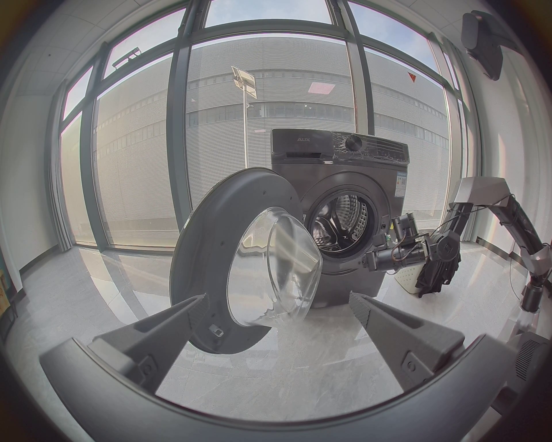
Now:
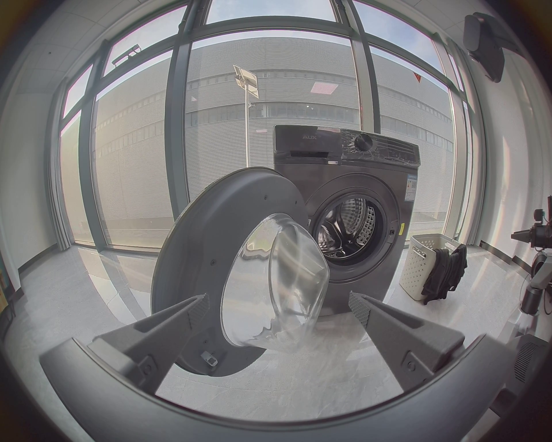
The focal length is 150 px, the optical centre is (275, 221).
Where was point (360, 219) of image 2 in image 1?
[354, 216]
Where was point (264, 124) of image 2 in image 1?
[263, 124]
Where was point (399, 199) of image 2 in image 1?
[389, 196]
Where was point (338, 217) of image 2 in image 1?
[333, 214]
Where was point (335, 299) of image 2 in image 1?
[331, 291]
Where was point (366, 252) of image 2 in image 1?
[359, 246]
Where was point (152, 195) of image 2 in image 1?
[154, 194]
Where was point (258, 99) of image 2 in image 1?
[256, 99]
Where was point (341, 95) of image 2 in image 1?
[338, 94]
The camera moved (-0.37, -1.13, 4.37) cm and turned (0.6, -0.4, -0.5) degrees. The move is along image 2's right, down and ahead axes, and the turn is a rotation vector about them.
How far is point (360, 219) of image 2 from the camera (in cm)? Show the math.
In image 1: (354, 216)
Lens distortion: too large to triangulate
Depth ~ 69.5 cm
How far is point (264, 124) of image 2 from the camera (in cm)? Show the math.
In image 1: (263, 124)
Lens distortion: too large to triangulate
Depth ~ 96.8 cm
